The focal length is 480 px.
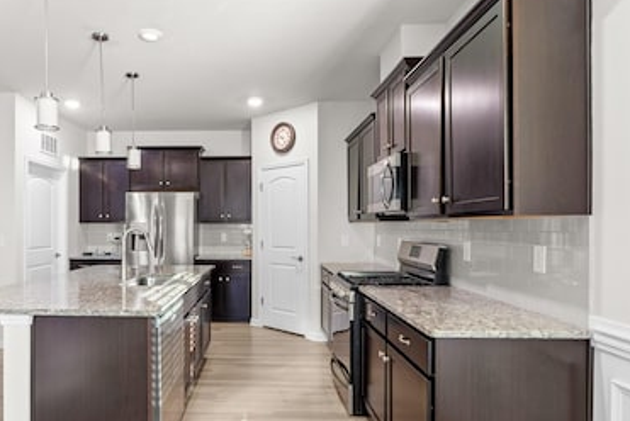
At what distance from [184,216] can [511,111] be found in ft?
15.7

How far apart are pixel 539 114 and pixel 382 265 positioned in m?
2.84

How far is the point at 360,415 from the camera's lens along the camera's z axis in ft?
10.5

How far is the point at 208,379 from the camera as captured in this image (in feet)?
12.5

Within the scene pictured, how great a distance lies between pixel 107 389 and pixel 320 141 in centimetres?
383

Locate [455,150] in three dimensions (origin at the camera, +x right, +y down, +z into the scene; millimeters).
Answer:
(628, -275, 2368)

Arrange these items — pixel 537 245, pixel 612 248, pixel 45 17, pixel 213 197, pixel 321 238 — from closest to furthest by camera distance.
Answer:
pixel 612 248
pixel 537 245
pixel 45 17
pixel 321 238
pixel 213 197

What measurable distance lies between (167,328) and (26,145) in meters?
3.53

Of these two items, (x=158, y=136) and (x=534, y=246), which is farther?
(x=158, y=136)

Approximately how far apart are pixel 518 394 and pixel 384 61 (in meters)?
2.77

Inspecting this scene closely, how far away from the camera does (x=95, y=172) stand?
20.5ft

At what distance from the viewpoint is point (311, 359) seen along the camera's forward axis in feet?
15.0

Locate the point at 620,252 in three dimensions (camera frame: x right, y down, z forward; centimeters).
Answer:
(105, 15, 187)

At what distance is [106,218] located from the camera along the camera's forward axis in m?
6.26

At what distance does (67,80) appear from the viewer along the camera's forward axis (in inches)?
165

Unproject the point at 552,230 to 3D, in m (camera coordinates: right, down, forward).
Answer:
(0.99, 0.09, 2.24)

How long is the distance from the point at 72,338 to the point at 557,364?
81.2 inches

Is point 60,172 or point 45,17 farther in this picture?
point 60,172

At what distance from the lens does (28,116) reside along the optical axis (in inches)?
189

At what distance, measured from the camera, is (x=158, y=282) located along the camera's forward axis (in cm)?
312

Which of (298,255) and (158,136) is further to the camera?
(158,136)

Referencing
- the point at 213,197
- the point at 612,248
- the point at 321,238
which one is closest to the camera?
the point at 612,248

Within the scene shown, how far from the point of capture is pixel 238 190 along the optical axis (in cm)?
643
